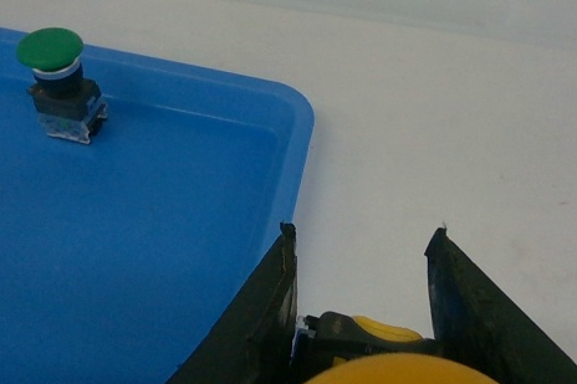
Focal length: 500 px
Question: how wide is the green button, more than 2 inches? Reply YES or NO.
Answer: NO.

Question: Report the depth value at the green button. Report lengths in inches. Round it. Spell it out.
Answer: Twelve inches.

